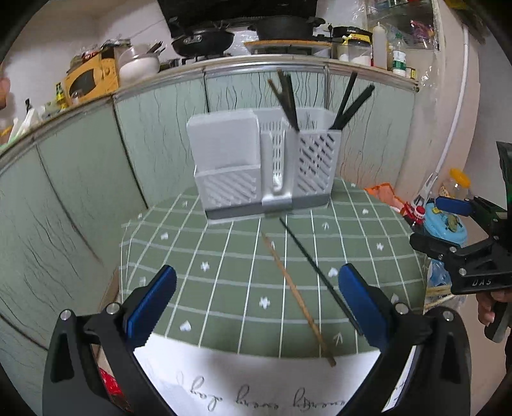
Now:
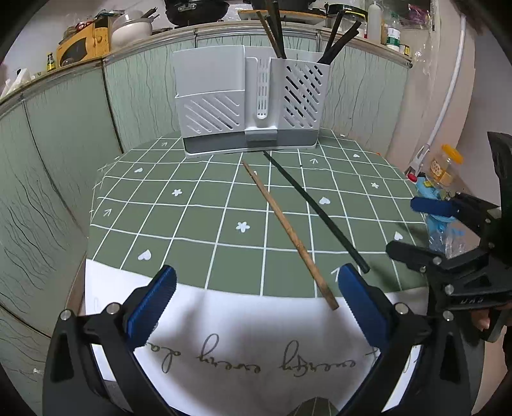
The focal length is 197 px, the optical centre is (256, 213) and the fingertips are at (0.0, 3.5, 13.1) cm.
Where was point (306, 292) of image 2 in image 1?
[313, 353]
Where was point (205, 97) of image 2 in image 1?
[224, 174]
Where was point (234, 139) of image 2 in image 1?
[252, 208]
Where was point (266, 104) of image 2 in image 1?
[280, 176]
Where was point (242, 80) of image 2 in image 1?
[257, 155]
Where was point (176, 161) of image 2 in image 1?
[199, 227]
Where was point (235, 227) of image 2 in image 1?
[258, 303]
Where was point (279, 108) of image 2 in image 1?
[293, 177]
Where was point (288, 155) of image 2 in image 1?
[302, 220]
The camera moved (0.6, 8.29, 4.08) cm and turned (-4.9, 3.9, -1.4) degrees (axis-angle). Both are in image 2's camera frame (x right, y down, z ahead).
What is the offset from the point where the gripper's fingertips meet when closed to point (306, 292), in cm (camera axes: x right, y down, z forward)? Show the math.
Same point in image 1: (313, 353)
Lens distortion: too large to triangulate
Depth by eye ≈ 16.0 cm
Right of the camera ≈ 4.4 cm
Down from the camera ≈ 6.9 cm
From the fingertips = (right, down, depth) - fingertips = (4.4, 6.9, 16.0) - (0.0, 3.5, 13.1) = (4.4, 3.4, 2.9) cm
Would the fingertips close on that exact spot? no
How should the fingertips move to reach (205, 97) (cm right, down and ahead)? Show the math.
Same point in image 1: (224, 174)
Lens distortion: too large to triangulate
Depth by eye ≈ 24.4 cm
Right of the camera ≈ -7.4 cm
Down from the camera ≈ -17.0 cm
From the fingertips = (right, down, depth) - fingertips = (-7.4, -17.0, 24.4) - (0.0, 3.5, 13.1) = (-7.4, -20.5, 11.3) cm
Would the fingertips close on that exact spot? no
